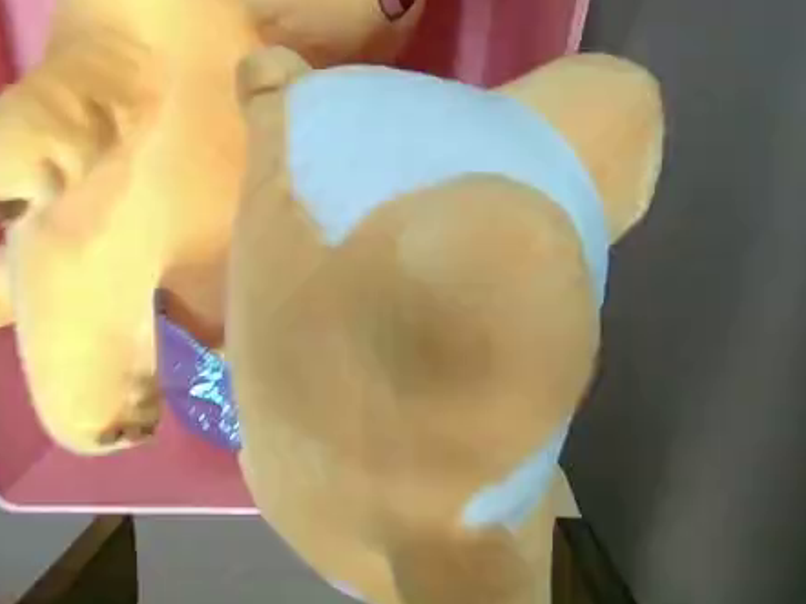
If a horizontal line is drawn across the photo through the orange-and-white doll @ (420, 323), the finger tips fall below it.
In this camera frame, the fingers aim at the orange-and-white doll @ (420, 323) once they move up.
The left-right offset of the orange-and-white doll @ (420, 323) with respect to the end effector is 15 mm to the right.
